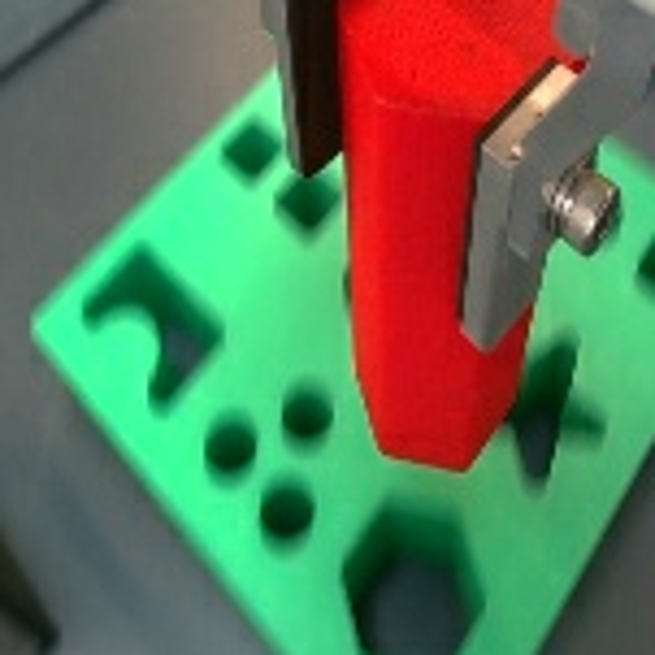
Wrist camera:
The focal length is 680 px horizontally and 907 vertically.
The real-world distance between pixel (440, 501) and pixel (362, 19) is approximately one hundred sixty millimetres.
The real-world distance between pixel (583, 457) and pixel (140, 522) is approximately one hundred ninety-seven millimetres.
The real-world distance between pixel (383, 648) and pixel (587, 310) is approximately one hundred thirty-eight millimetres.
Relative to pixel (587, 310), pixel (227, 140) is further back by sixty-two millimetres.
Measured from the camera, pixel (383, 648) is two hundred seventy-eight millimetres away.
From the viewpoint, pixel (583, 457) is farther than pixel (362, 19) by approximately one hundred twenty-six millimetres.
